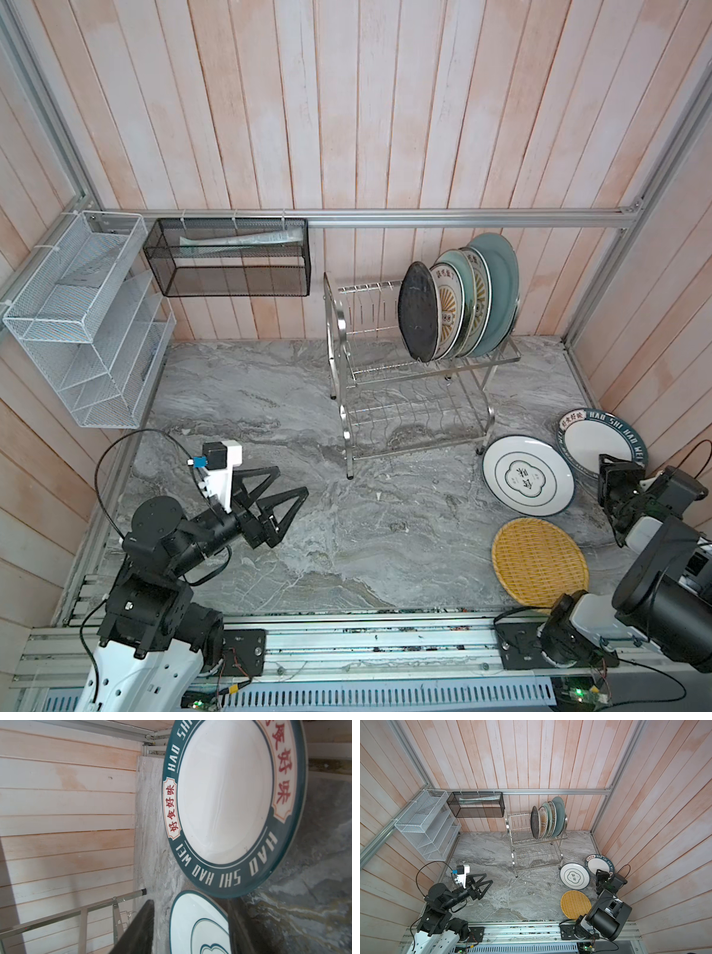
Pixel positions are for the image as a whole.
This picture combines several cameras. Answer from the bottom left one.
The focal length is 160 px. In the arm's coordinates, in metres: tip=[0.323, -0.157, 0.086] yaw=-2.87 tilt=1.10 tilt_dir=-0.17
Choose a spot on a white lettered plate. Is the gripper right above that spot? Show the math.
White lettered plate: pixel (225, 788)
Where the gripper would land: (249, 885)
Gap right in the picture ≈ -0.041 m
Gap up in the picture ≈ 0.072 m
Picture right, in the arm's axes = (cos(yaw), sin(yaw)) = (cos(-2.87), sin(-2.87)) = (-0.963, -0.268)
Picture up, in the arm's axes = (-sin(yaw), cos(yaw)) = (0.268, -0.963)
Move = gap right · picture right + gap up · picture up = -0.041 · (-0.963, -0.268) + 0.072 · (0.268, -0.963) = (0.059, -0.058) m
Goal = tip + move = (0.323, -0.157) + (0.059, -0.058) = (0.382, -0.215) m
Length of the move = √(0.059² + (-0.058)²) = 0.083 m
Lined up (within 0.02 m)? 0.083 ≥ 0.02, so no
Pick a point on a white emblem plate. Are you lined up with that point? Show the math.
White emblem plate: pixel (196, 929)
Where the gripper would land: (249, 885)
Gap right in the picture ≈ -0.093 m
Gap up in the picture ≈ -0.101 m
Picture right, in the arm's axes = (cos(yaw), sin(yaw)) = (cos(-2.87), sin(-2.87)) = (-0.963, -0.268)
Picture up, in the arm's axes = (-sin(yaw), cos(yaw)) = (0.268, -0.963)
Move = gap right · picture right + gap up · picture up = -0.093 · (-0.963, -0.268) + (-0.101) · (0.268, -0.963) = (0.062, 0.122) m
Goal = tip + move = (0.323, -0.157) + (0.062, 0.122) = (0.385, -0.035) m
Length of the move = √(0.062² + 0.122²) = 0.137 m
Lined up (within 0.02 m)? 0.137 ≥ 0.02, so no
